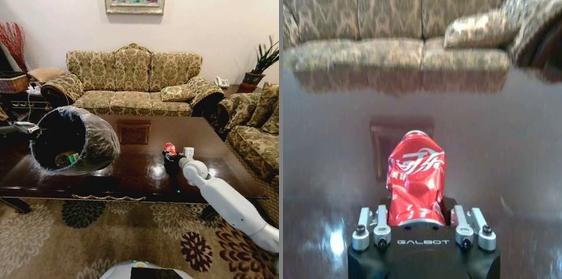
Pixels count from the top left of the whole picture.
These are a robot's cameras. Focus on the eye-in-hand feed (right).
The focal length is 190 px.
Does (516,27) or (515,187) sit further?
(516,27)

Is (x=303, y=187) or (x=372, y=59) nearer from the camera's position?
(x=303, y=187)

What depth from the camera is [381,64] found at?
3.503 ft

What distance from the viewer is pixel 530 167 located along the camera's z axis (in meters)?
0.321

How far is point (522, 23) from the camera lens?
110.0cm

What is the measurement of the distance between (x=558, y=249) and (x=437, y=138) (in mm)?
225

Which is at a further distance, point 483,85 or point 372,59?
point 372,59

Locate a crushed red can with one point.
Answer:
(415,185)

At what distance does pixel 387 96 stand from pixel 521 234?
16.82 inches

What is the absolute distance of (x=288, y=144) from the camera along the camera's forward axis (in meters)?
0.360

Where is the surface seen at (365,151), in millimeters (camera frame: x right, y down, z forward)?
(-108, 17, 348)

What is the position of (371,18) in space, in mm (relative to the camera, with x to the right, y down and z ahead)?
(-424, -753, 1545)

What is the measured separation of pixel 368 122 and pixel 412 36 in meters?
1.291

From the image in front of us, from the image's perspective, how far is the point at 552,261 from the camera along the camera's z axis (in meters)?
0.208

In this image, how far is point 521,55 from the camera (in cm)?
105.5

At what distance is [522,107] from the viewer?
0.489 metres

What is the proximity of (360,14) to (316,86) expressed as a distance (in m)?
1.133

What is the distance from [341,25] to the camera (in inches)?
61.43
